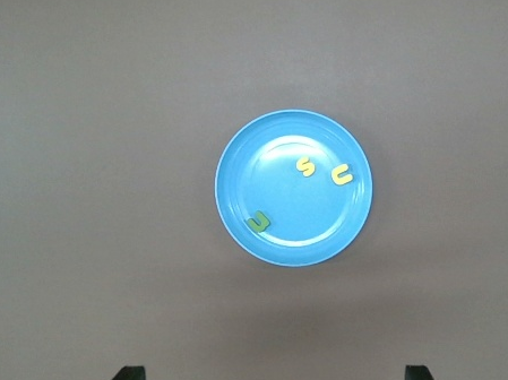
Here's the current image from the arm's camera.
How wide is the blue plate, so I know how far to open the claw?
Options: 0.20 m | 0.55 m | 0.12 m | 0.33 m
0.20 m
